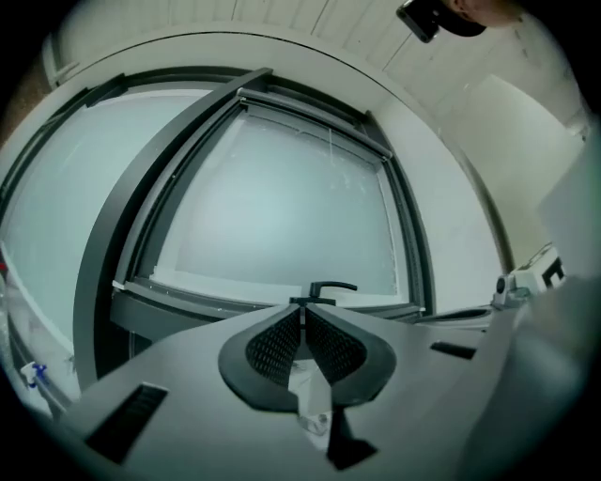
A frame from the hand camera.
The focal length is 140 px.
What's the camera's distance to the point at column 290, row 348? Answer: 83 millimeters
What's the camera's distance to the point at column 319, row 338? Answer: 82 millimeters
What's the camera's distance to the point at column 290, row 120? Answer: 538 millimeters
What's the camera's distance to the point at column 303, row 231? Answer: 408 millimeters
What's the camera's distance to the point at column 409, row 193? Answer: 543 millimeters
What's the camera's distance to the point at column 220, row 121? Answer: 367 millimeters
